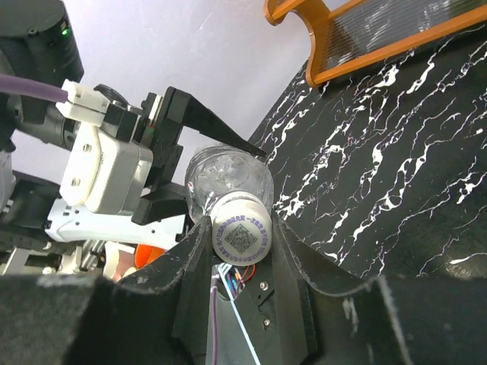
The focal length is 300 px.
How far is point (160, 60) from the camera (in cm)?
60.9
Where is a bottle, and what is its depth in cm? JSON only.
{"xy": [229, 184], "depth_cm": 18.1}
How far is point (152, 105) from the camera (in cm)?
21.3
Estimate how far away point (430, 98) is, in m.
0.408
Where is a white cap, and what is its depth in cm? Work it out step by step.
Pixel: (242, 222)
Edges: (238, 191), (244, 265)
Size in the image = √((244 − 238)² + (265 − 191)²) = 74 px
Physical size ≈ 3.4 cm
Depth = focal length × physical size ÷ size in the image = 300 × 3.4 ÷ 74 = 13.8 cm
